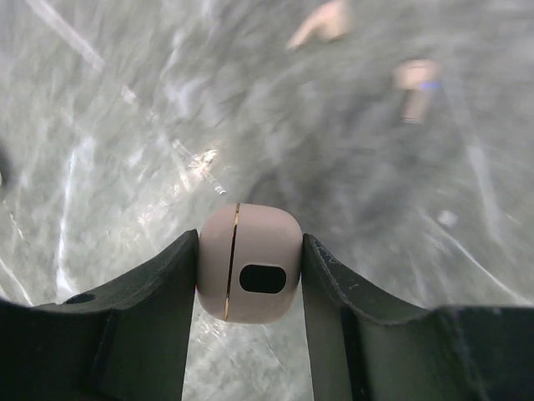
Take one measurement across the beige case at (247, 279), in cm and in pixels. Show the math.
Physical size ≈ 5.0 cm
Edge pixels: (244, 322), (254, 205)
Size in the image = √((254 − 244)² + (322 − 205)²) = 117 px
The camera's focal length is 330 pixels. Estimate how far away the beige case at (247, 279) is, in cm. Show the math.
Depth = focal length × physical size / size in the image = 330 × 5.0 / 117 = 14.1 cm
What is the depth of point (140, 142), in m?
0.19
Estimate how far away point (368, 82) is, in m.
0.18
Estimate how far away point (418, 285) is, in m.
0.20
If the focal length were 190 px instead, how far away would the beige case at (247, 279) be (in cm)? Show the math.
Depth = focal length × physical size / size in the image = 190 × 5.0 / 117 = 8.1 cm
